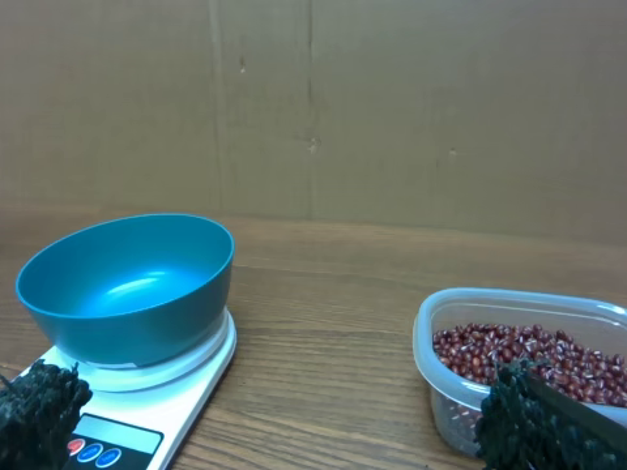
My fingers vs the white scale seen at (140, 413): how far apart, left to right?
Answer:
That's 10.4 centimetres to the left.
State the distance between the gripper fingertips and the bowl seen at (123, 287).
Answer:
Distance is 35.0 centimetres.
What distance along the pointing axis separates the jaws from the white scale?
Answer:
About 14.6 centimetres.
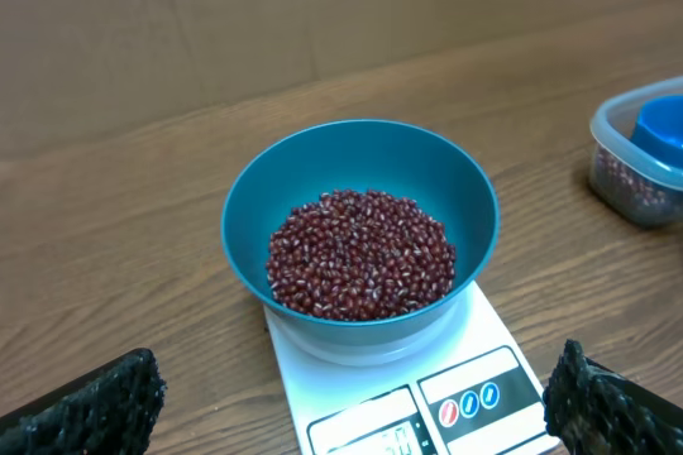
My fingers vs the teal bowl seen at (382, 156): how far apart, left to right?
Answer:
That's 1.5 centimetres to the right.
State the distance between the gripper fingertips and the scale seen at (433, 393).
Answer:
Distance is 18.2 centimetres.
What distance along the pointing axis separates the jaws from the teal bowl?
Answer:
About 23.8 centimetres.
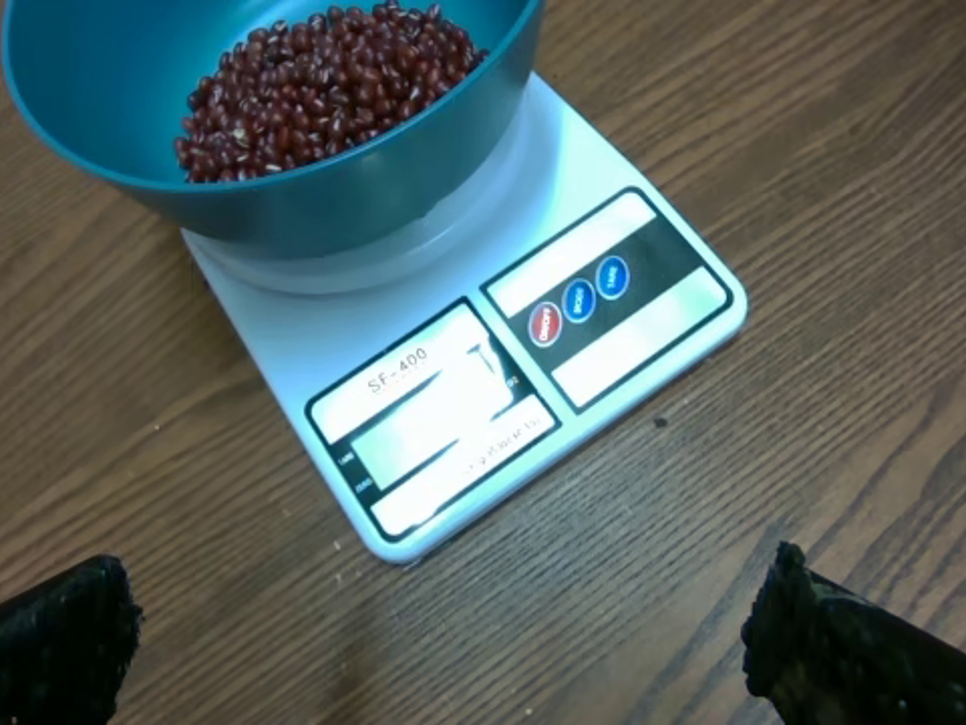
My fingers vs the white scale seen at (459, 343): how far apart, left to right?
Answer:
That's 0.2 centimetres to the right.
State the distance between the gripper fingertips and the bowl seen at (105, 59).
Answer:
Distance is 22.6 centimetres.
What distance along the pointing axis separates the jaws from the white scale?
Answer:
About 13.3 centimetres.
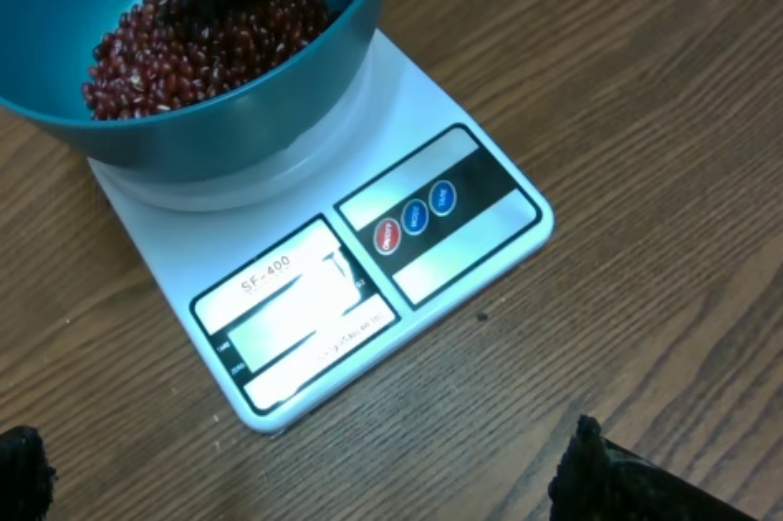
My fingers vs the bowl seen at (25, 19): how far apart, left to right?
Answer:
That's 12.1 centimetres to the left.
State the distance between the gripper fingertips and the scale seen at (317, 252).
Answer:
Distance is 13.5 centimetres.
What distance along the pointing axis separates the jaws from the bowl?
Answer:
About 17.8 centimetres.
